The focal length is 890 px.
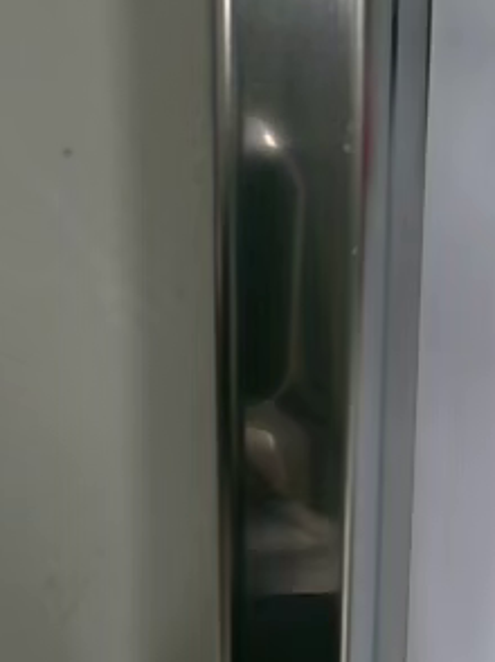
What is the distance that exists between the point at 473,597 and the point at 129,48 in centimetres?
7.3

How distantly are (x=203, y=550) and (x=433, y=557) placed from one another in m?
0.027

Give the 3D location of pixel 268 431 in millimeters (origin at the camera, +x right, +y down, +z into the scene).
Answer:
(2, 8, 70)

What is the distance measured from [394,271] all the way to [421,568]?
0.035m

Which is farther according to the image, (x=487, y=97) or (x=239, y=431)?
(x=487, y=97)

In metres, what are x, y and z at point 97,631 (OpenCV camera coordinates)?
(-0.018, 0.037, 0.105)

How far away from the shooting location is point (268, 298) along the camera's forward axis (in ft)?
0.227

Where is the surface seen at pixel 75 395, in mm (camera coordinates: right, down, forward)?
(-19, 8, 102)

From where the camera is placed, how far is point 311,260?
0.069m

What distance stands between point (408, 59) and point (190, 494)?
52 mm

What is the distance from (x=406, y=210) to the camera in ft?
0.318

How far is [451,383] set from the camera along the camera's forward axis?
101 mm

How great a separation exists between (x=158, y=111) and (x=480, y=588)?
0.066 metres

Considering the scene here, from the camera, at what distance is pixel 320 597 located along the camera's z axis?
72 millimetres

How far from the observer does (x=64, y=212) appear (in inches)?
3.91

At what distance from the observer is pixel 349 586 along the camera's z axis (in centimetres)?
7.3

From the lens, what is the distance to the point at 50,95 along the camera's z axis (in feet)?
0.321

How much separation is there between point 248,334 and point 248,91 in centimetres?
1.7

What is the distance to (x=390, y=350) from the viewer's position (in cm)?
9.9
